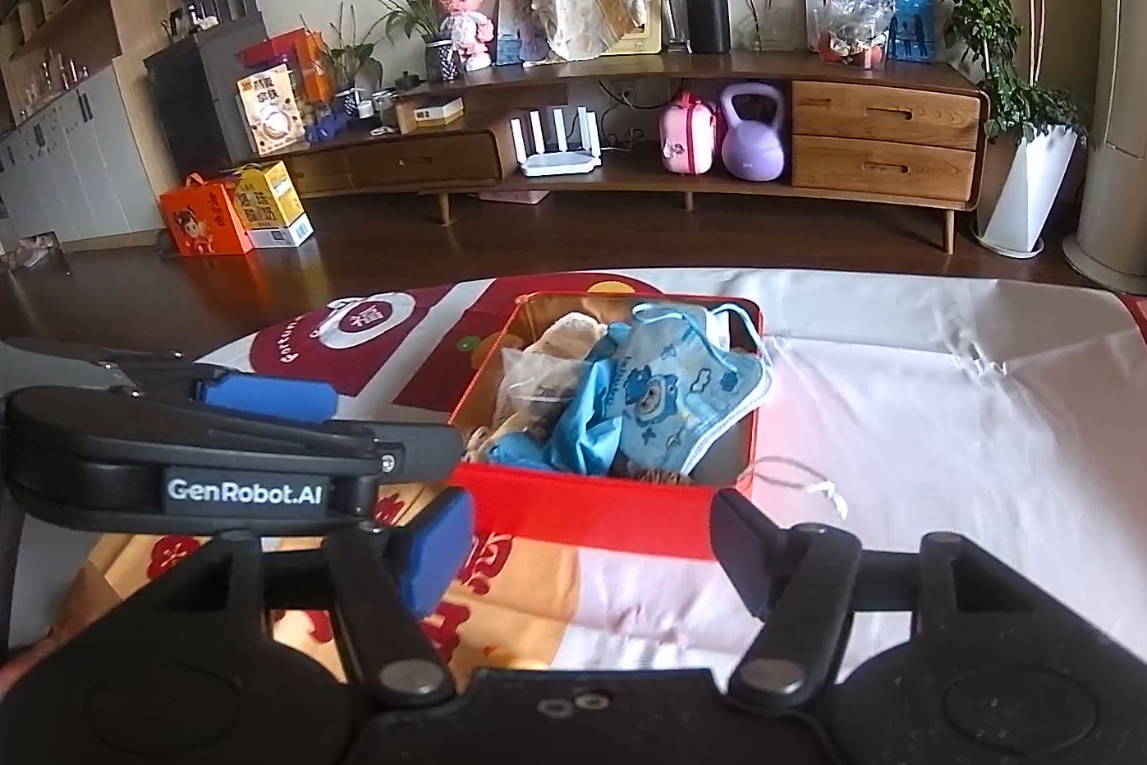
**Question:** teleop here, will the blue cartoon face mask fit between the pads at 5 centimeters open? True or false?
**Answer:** false

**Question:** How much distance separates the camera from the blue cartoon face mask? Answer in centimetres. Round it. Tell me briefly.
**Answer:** 34 centimeters or so.

